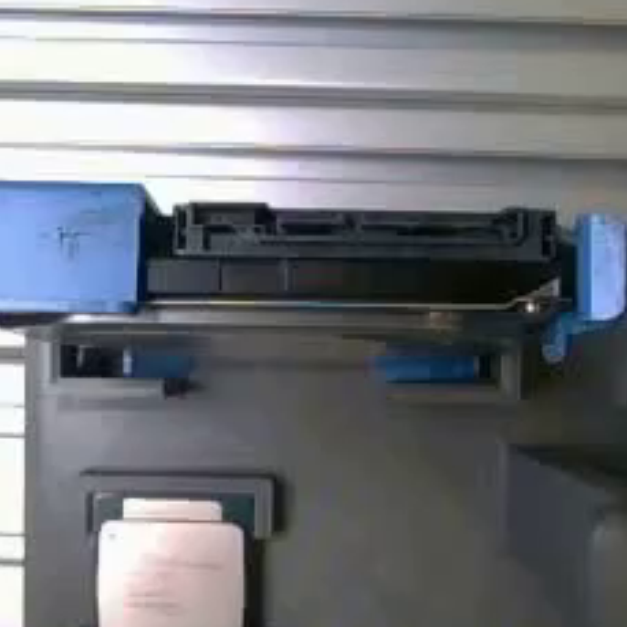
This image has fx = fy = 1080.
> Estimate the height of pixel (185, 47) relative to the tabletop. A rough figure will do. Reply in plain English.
It's 0 cm up.
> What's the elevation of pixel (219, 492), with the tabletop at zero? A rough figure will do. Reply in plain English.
It's 2 cm up.
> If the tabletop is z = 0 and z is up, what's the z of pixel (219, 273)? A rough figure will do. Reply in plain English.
Its height is 16 cm.
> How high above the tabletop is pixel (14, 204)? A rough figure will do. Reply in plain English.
It's 16 cm up.
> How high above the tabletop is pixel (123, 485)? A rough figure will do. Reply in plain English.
It's 2 cm up.
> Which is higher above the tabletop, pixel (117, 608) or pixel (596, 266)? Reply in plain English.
Pixel (596, 266) is higher.
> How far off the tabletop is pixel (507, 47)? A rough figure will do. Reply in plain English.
Its height is 0 cm.
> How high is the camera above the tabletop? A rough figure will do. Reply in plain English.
It's 33 cm up.
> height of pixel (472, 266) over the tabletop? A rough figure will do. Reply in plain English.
It's 16 cm up.
